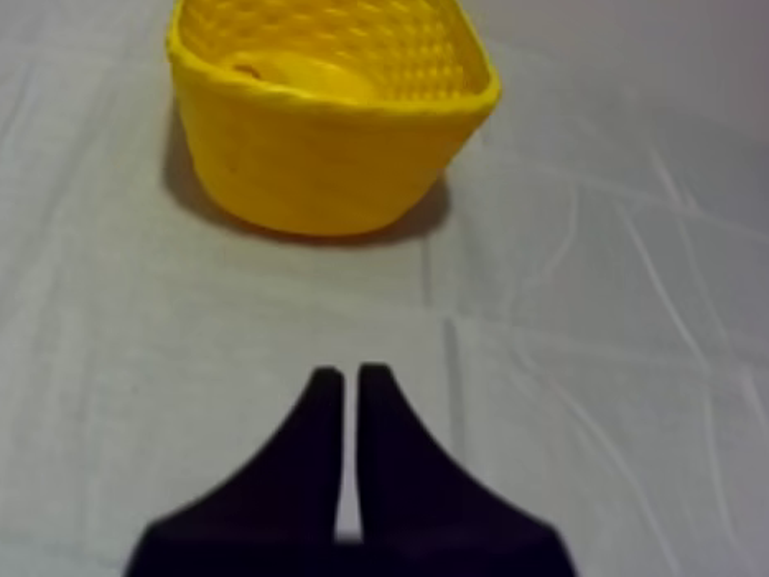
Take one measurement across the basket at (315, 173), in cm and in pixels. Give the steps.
Real size ≈ 16.3 cm
Edges: (175, 97), (499, 97)
Size in pixels = 499 - 175 = 324 px
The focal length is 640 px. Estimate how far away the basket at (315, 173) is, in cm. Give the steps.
Depth = focal length · real size / size in pixels = 640 · 16.3 / 324 = 32.2 cm
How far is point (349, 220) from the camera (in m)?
0.35
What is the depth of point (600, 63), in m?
0.65
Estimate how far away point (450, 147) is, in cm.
32.8
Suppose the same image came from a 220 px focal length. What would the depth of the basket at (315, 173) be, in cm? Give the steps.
Depth = focal length · real size / size in pixels = 220 · 16.3 / 324 = 11.1 cm
